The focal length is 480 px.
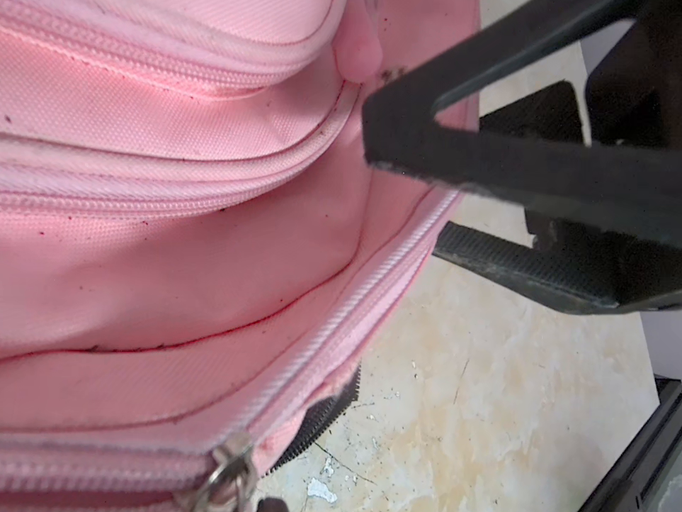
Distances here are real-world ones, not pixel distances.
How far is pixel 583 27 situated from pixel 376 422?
213 mm

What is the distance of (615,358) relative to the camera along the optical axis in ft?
1.793

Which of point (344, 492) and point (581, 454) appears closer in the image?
point (344, 492)

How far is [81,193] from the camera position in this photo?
89 mm

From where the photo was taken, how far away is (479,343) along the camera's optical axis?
0.367 metres

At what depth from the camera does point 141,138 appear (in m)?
0.099

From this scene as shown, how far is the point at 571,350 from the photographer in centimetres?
47.6

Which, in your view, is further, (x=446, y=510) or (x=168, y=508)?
(x=446, y=510)

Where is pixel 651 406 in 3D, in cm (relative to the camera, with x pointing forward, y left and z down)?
(59.9, -32.3, 15.4)

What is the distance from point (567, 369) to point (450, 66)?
41.2 cm

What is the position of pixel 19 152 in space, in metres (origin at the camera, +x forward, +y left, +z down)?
(0.078, 0.060, -0.018)

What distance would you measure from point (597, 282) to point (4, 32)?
0.152 metres

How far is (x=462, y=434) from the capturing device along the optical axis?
0.337 metres

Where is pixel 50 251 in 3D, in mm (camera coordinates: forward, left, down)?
(89, 61, -1)

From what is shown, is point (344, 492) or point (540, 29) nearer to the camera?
point (540, 29)

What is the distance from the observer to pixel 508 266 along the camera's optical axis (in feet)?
0.463

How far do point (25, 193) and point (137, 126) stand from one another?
1.09 inches

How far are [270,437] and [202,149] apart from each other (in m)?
0.065

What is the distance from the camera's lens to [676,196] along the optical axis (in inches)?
3.92

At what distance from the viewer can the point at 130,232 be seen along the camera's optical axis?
0.104m

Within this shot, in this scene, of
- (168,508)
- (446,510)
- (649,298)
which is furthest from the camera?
(446,510)

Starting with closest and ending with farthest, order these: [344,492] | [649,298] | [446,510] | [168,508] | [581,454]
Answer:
1. [168,508]
2. [649,298]
3. [344,492]
4. [446,510]
5. [581,454]

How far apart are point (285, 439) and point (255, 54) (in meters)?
0.089
